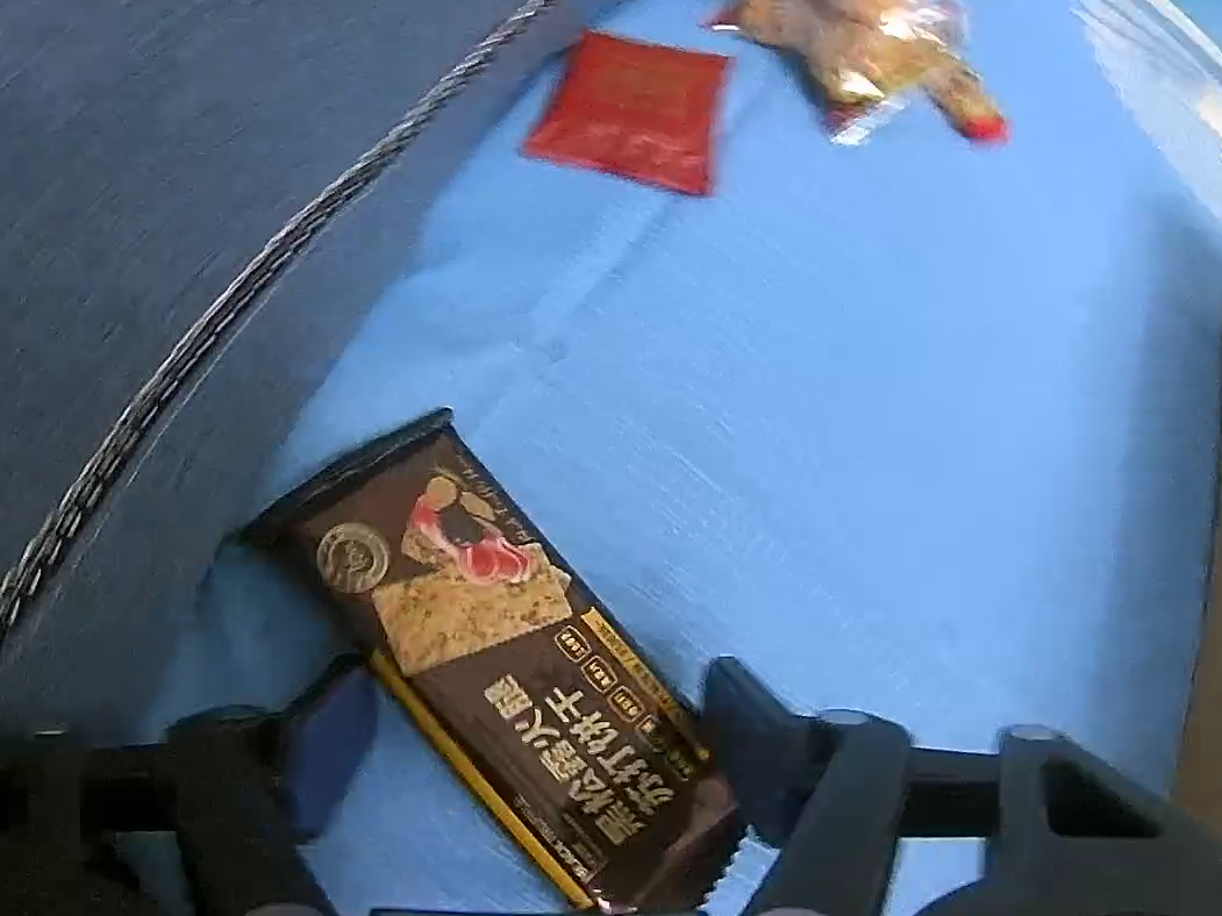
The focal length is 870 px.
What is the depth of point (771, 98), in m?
0.280
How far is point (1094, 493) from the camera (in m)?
0.243
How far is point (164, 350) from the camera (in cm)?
13.3
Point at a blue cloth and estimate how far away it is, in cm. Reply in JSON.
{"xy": [859, 413], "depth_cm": 22.9}
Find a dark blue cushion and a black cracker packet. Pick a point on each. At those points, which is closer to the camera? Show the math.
Dark blue cushion: pixel (22, 134), depth: about 8.7 cm
Black cracker packet: pixel (505, 639), depth: about 14.8 cm
Depths: 8.7 < 14.8
Answer: dark blue cushion
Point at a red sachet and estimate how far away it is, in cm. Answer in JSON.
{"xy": [633, 111], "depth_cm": 25.0}
